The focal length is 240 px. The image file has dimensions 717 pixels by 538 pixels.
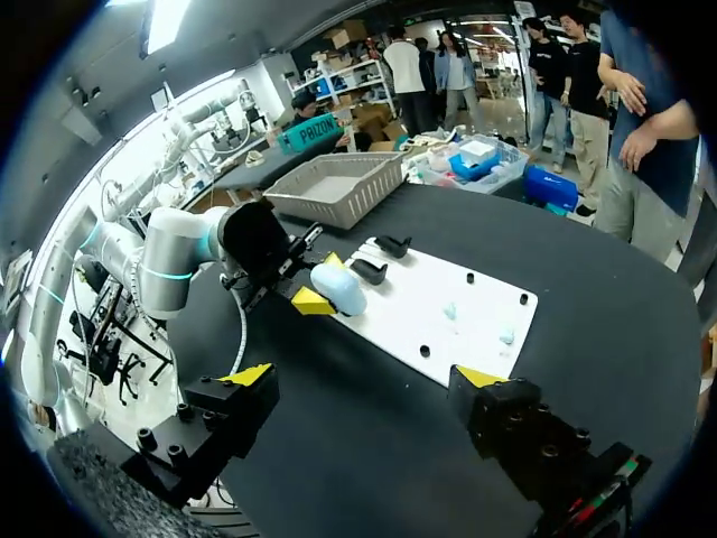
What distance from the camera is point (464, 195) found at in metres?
0.453

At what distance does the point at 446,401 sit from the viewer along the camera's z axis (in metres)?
0.220

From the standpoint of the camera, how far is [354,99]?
3.080 metres

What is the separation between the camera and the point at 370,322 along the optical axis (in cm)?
31.1

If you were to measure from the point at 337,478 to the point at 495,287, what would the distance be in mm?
306

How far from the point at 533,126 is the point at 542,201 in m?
1.814

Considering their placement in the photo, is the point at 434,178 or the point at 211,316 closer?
the point at 211,316

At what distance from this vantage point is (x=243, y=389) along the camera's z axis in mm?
71

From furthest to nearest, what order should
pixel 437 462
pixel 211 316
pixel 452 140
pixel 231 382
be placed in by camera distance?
pixel 452 140 > pixel 211 316 > pixel 437 462 > pixel 231 382

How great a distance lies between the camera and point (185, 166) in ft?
7.999

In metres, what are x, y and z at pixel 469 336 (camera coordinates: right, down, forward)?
(0.125, 0.065, 0.252)

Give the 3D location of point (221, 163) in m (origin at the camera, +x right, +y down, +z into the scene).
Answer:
(-2.140, -1.784, 2.767)

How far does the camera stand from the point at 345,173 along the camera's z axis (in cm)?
68.2

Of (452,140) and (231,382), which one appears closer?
(231,382)

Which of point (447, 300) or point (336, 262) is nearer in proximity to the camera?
point (336, 262)

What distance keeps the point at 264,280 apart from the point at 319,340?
123mm

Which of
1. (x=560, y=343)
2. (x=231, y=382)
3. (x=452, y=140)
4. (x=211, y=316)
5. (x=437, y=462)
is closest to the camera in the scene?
(x=231, y=382)

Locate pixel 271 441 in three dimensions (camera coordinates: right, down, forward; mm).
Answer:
(-119, 208, 239)

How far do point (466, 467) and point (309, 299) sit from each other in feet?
0.762

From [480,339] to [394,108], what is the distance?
3662mm

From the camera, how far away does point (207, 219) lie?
1.066 feet

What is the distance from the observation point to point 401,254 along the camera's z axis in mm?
358

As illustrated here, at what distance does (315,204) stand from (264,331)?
279 millimetres
